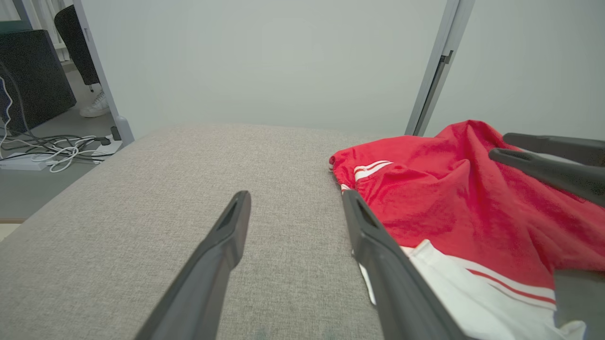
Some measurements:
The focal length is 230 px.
Point (483,114) sits 0.712 m from the camera.
Point (43,114) sits 1.327 m from the camera.
Point (527,326) sits 0.165 m from the camera.
Point (553,15) sits 0.555 m from the camera.
Point (90,179) sits 0.302 m from the camera.
Point (497,192) sits 0.236 m from the camera.
